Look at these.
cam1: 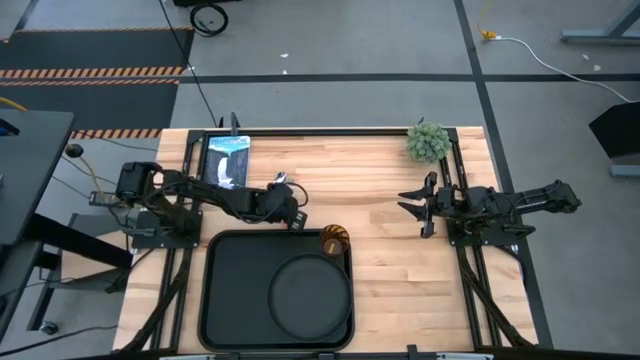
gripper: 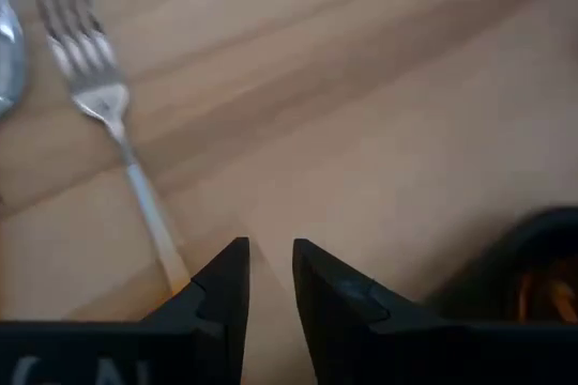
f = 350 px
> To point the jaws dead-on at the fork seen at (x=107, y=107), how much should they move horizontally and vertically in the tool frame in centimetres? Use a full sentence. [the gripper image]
In the wrist camera view, aligning the jaws with the fork seen at (x=107, y=107) takes a move of 6.5 cm left and 4.1 cm up.
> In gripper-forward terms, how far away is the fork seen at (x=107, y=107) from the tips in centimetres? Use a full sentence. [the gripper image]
Looking down the gripper's axis, the fingertips are behind the fork seen at (x=107, y=107) by 4.6 cm.
